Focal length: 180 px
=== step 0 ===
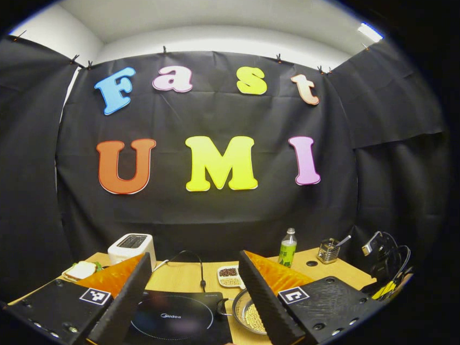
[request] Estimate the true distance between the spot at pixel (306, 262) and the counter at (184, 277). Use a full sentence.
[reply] The estimated distance from the counter at (184, 277) to the spot at pixel (306, 262) is 48.0 cm.
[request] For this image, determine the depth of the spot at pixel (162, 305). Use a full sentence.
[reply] The spot at pixel (162, 305) is at a depth of 26.1 cm.
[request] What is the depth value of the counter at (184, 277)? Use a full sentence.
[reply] From the viewpoint of this photo, the counter at (184, 277) is 45.2 cm away.
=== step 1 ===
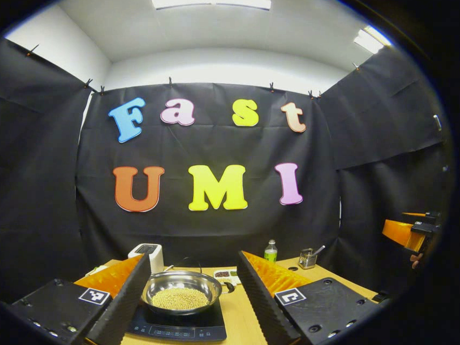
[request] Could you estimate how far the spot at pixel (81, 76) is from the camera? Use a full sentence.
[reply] The image puts the spot at pixel (81, 76) at a depth of 83.0 cm.
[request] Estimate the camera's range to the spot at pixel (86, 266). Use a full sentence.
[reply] The spot at pixel (86, 266) is at a depth of 62.9 cm.
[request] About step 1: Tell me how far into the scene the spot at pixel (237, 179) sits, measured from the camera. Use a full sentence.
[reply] Measured from the camera, the spot at pixel (237, 179) is 97.2 cm away.
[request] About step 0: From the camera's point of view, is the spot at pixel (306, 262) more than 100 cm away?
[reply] No.
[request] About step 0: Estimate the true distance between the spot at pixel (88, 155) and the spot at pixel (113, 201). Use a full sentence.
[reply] Measured point to point, the spot at pixel (88, 155) and the spot at pixel (113, 201) are 29.8 cm apart.
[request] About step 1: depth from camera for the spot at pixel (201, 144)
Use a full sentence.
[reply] The camera sees the spot at pixel (201, 144) at a depth of 97.3 cm.
